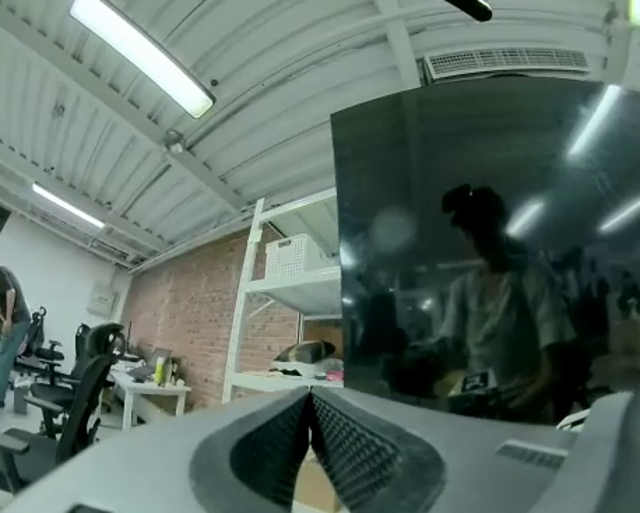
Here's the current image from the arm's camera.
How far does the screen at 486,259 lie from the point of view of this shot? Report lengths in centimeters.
24.8
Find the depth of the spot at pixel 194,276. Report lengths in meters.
2.438
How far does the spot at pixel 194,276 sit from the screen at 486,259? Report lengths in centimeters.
286.3
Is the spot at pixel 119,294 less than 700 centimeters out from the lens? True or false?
True.
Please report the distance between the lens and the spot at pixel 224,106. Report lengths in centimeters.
147.3
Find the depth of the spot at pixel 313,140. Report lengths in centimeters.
180.4
